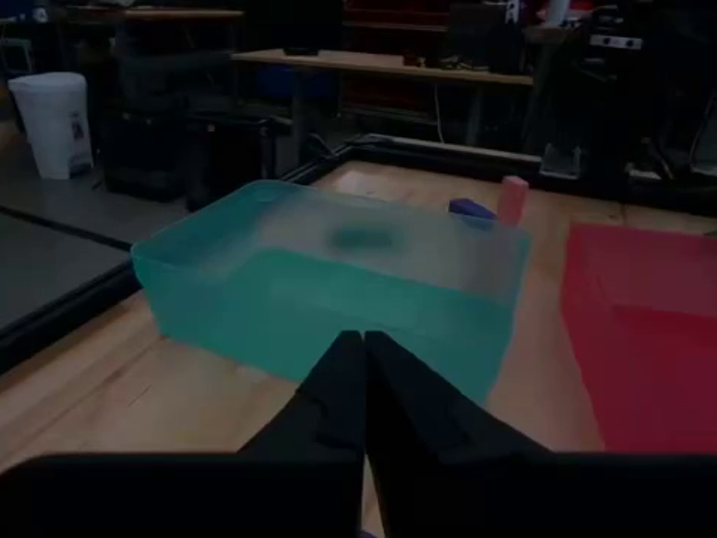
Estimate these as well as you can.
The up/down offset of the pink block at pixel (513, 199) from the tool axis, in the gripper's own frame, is 4 centimeters down.
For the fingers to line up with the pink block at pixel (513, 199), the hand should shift 18 centimeters to the right.
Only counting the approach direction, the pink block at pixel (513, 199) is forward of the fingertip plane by 38 centimeters.
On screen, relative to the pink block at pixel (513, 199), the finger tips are lower.
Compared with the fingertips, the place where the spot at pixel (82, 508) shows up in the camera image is lower.
